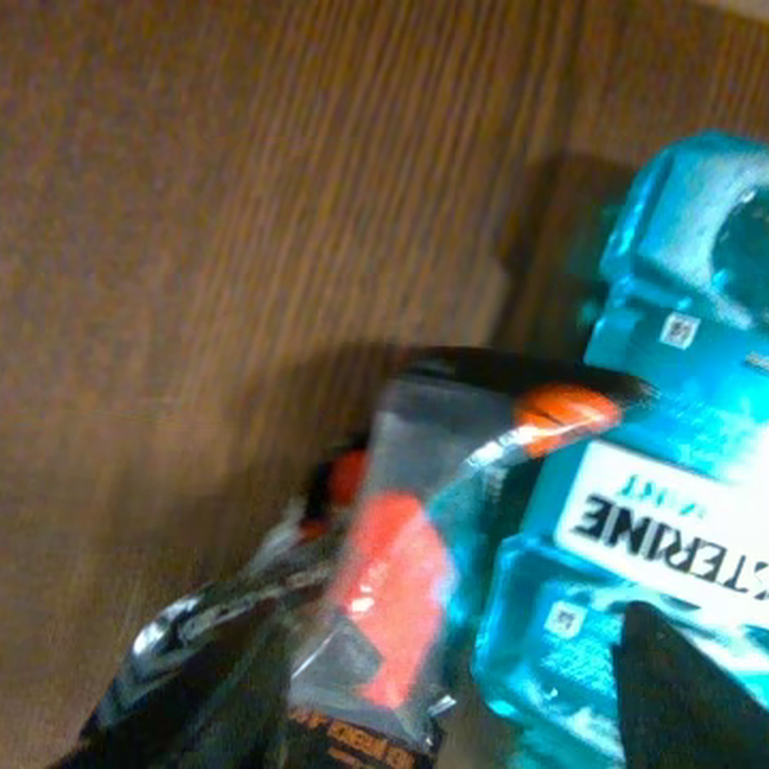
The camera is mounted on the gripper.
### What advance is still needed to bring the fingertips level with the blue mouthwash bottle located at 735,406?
0.057 metres.

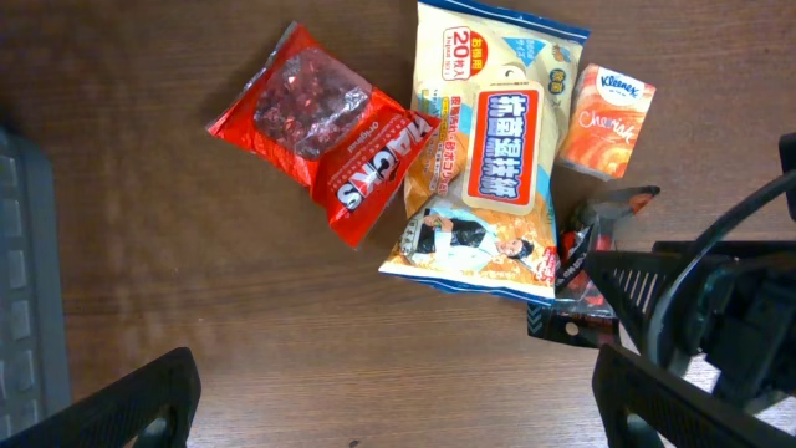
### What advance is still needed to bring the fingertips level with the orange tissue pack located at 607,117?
0.234 metres.

